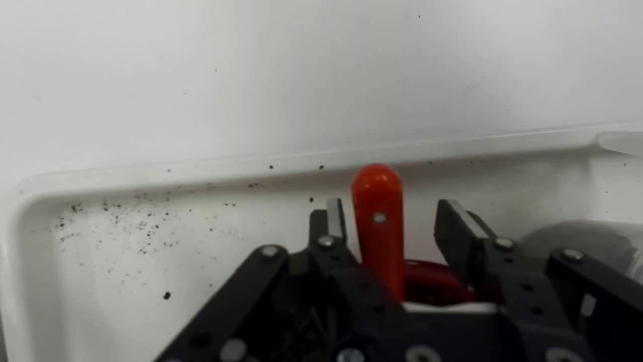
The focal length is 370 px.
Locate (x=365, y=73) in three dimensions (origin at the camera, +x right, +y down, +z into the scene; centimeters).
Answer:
(2.5, -6.2, 21.2)

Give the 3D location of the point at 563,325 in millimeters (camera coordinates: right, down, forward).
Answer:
(54, 32, 82)

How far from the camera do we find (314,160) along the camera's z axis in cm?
18.4

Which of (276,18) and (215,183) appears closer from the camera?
(215,183)

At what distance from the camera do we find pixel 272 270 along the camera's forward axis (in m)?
0.109

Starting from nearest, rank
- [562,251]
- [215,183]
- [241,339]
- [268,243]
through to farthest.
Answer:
[241,339] < [562,251] < [215,183] < [268,243]

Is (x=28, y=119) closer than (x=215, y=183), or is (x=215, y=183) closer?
(x=215, y=183)

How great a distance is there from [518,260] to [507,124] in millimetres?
120

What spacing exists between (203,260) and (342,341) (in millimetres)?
140

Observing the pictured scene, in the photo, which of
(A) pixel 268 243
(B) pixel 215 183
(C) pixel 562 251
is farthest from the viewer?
(A) pixel 268 243

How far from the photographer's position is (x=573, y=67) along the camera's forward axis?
0.210 meters

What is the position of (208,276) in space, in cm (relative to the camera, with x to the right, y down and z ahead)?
(-6.4, 5.4, 21.0)

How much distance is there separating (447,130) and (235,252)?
140 mm

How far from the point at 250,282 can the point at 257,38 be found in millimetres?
155

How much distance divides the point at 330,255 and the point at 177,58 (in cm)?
15.8

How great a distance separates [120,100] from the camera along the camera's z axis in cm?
21.3

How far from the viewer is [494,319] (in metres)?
0.093

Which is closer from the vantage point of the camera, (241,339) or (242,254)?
(241,339)

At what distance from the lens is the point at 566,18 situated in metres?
0.210

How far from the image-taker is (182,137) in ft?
0.701

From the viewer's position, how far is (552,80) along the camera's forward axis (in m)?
0.211

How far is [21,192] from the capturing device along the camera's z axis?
7.22 inches

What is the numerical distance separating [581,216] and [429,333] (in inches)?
7.15
